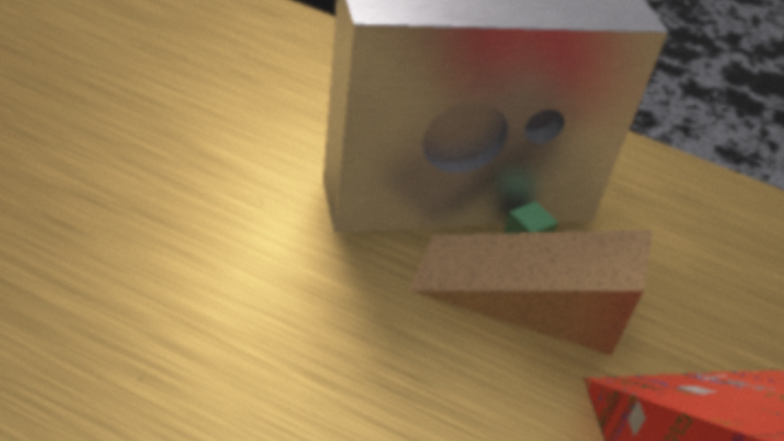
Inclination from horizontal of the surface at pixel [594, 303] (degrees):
90
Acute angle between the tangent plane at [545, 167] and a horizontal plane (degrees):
90
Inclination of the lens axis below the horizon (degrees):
42
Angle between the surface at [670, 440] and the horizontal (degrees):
90
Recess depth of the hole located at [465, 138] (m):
0.01
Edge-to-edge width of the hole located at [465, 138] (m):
0.05
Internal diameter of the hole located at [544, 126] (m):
0.02
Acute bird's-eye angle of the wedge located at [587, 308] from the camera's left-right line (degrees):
18
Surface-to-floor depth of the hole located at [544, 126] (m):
0.01
